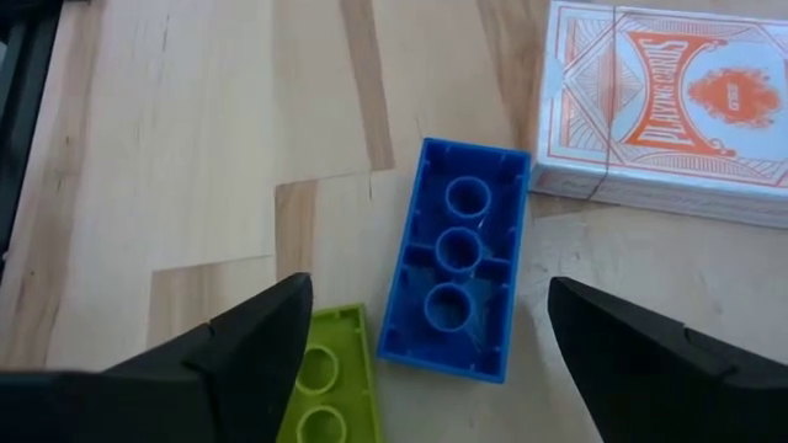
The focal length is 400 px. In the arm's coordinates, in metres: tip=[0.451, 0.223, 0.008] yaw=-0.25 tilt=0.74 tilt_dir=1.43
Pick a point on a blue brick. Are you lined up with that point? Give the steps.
Blue brick: at (456, 277)
Spot straight below the gripper: (433, 291)
Gap right in the picture ≈ 0.005 m
Gap up in the picture ≈ 0.003 m
Picture right, in the arm's axes = (cos(yaw), sin(yaw)) = (cos(-0.25), sin(-0.25)) = (0.969, -0.247)
Picture up, in the arm's axes = (-sin(yaw), cos(yaw)) = (0.247, 0.969)
Move = gap right * picture right + gap up * picture up = 0.005 * (0.969, -0.247) + 0.003 * (0.247, 0.969) = (0.006, 0.002) m
New position = tip + move = (0.451, 0.223) + (0.006, 0.002) = (0.457, 0.225) m
Length of the move = sqrt(0.006^2 + 0.002^2) = 0.006 m
Lined up (within 0.02 m)? 0.006 < 0.02, so yes
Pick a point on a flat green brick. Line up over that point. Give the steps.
Flat green brick: at (323, 394)
Spot straight below the gripper: (433, 291)
Gap right in the picture ≈ -0.031 m
Gap up in the picture ≈ -0.027 m
Picture right, in the arm's axes = (cos(yaw), sin(yaw)) = (cos(-0.25), sin(-0.25)) = (0.969, -0.247)
Picture up, in the arm's axes = (-sin(yaw), cos(yaw)) = (0.247, 0.969)
Move = gap right * picture right + gap up * picture up = -0.031 * (0.969, -0.247) + (-0.027) * (0.247, 0.969) = (-0.037, -0.019) m
New position = tip + move = (0.451, 0.223) + (-0.037, -0.019) = (0.414, 0.204) m
Length of the move = sqrt((-0.037)^2 + (-0.019)^2) = 0.042 m
Lined up already (within 0.02 m)? 0.042 >= 0.02, so no
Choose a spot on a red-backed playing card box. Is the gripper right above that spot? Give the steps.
Red-backed playing card box: at (671, 111)
Spot straight below the gripper: (433, 291)
Gap right in the picture ≈ 0.074 m
Gap up in the picture ≈ 0.054 m
Picture right, in the arm's axes = (cos(yaw), sin(yaw)) = (cos(-0.25), sin(-0.25)) = (0.969, -0.247)
Picture up, in the arm's axes = (-sin(yaw), cos(yaw)) = (0.247, 0.969)
Move = gap right * picture right + gap up * picture up = 0.074 * (0.969, -0.247) + 0.054 * (0.247, 0.969) = (0.085, 0.034) m
New position = tip + move = (0.451, 0.223) + (0.085, 0.034) = (0.536, 0.257) m
Length of the move = sqrt(0.085^2 + 0.034^2) = 0.092 m
Lined up (within 0.02 m)? 0.092 >= 0.02, so no
